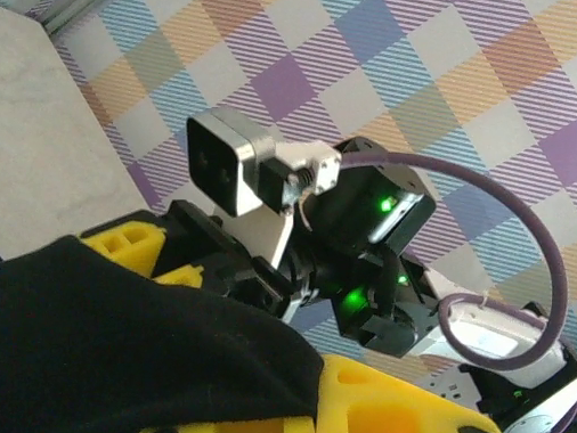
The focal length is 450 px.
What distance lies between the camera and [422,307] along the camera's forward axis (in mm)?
325

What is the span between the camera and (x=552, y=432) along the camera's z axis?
1.467ft

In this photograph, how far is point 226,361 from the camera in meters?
0.075

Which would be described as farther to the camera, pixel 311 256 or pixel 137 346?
pixel 311 256

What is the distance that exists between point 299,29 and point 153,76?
0.282 m

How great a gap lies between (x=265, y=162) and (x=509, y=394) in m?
0.393

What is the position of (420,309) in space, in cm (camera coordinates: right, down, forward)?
(9.7, 6.8, 32.5)

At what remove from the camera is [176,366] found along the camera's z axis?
0.077m

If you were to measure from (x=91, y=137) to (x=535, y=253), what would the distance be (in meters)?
0.754

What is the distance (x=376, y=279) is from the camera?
305mm

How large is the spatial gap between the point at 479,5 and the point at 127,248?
704 mm

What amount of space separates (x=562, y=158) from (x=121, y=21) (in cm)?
80.2

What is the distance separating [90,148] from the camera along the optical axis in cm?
72.0

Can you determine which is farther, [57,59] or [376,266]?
[57,59]

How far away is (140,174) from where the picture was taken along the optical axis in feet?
2.811

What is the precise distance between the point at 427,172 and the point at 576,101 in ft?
0.834

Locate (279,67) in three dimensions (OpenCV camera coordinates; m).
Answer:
(-0.014, -0.258, 0.775)

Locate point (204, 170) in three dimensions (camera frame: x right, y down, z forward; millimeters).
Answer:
(-41, -23, 222)

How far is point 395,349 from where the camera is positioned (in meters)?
0.328

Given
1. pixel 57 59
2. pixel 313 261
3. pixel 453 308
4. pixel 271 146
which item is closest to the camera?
pixel 271 146

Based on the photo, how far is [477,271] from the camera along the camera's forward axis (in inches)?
29.51

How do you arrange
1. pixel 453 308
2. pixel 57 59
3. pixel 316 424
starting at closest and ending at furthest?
1. pixel 316 424
2. pixel 453 308
3. pixel 57 59

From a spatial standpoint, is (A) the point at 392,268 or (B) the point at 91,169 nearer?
(A) the point at 392,268
